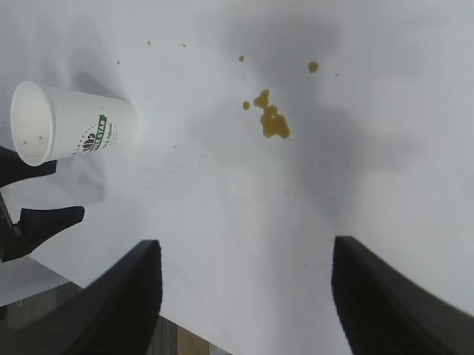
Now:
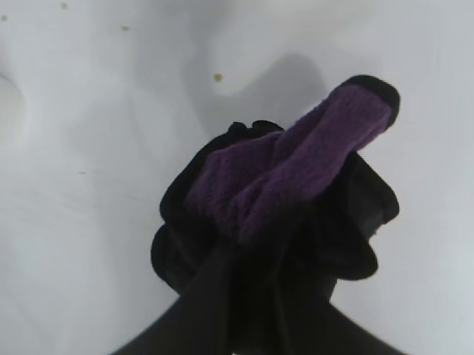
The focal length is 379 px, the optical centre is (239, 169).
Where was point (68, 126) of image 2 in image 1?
[156, 120]
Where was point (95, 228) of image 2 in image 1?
[183, 181]
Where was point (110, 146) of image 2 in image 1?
[181, 126]
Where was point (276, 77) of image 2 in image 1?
[269, 46]
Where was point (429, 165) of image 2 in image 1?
[381, 72]
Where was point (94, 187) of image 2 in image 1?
[177, 155]
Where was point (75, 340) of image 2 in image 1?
[184, 258]
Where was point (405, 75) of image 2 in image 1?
[350, 15]
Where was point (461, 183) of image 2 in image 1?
[406, 78]
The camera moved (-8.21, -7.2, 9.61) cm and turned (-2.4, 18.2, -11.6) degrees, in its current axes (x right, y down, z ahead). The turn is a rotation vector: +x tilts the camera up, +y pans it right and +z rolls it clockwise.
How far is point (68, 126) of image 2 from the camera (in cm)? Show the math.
Same point in image 1: (156, 120)
Lens distortion: small
Corrected for the turn = (156, 120) rotated by (2.4, -18.2, 11.6) degrees = (31, 65)
Shift in y = 65 - 126 = -61 px
Pixels from centre = 65 - 169 = -104 px
Depth = (focal length · move down - pixels from centre · move ahead) / shift = (379 · (-7.2) - (-104) · 9.61) / (-61) = (-2728.8 - (-999.44)) / (-61) = -1729.36 / (-61) = 28.4 cm
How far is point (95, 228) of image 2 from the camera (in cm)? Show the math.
Same point in image 1: (183, 181)
Lens distortion: small
Corrected for the turn = (183, 181) rotated by (2.4, -18.2, 11.6) degrees = (50, 140)
Shift in y = 140 - 228 = -88 px
Pixels from centre = 140 - 169 = -29 px
Depth = (focal length · move down - pixels from centre · move ahead) / shift = (379 · (-7.2) - (-29) · 9.61) / (-88) = (-2728.8 - (-278.69)) / (-88) = -2450.11 / (-88) = 27.8 cm
